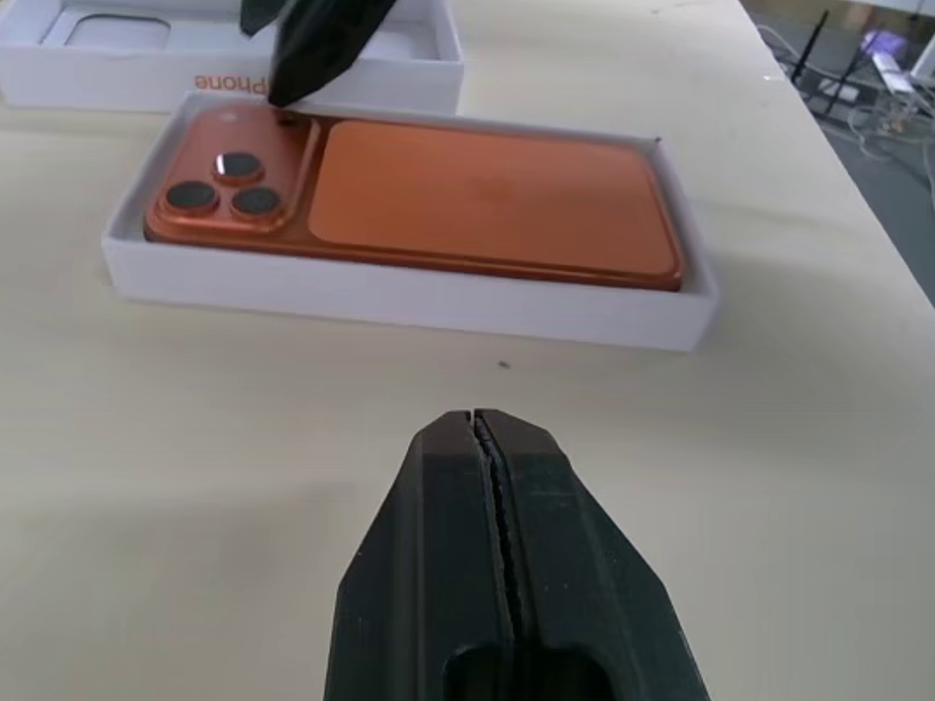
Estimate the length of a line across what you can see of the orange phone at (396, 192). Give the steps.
Actual size ≈ 14.6 cm
Edges: (169, 169), (671, 220)
Size in pixels = √((671 - 169)² + (220 - 169)²) = 505 px
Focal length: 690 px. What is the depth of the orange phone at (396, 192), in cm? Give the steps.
Depth = focal length × actual size / size in pixels = 690 × 14.6 / 505 = 19.9 cm
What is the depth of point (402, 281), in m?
0.181
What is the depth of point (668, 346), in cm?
19.5
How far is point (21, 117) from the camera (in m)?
0.249
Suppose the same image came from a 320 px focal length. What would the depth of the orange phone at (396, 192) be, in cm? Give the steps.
Depth = focal length × actual size / size in pixels = 320 × 14.6 / 505 = 9.3 cm
